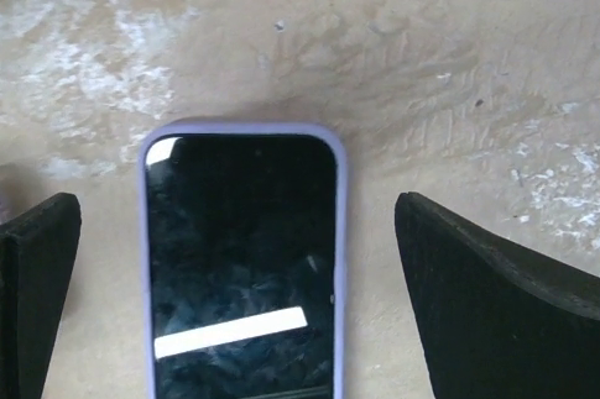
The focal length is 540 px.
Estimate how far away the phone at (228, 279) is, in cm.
20.2
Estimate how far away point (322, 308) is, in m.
0.19
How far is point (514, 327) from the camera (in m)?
0.09
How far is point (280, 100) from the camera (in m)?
0.20
